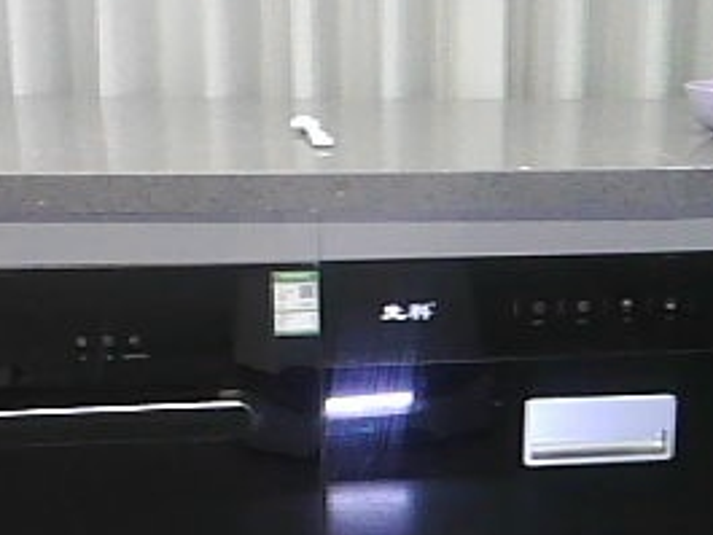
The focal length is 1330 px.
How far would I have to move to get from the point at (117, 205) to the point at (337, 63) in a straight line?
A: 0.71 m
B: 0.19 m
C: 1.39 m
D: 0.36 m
A
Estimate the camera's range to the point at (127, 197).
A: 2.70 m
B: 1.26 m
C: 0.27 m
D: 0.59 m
B
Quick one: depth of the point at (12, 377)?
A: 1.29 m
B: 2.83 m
A
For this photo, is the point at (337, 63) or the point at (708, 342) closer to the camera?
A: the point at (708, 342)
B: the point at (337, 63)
A
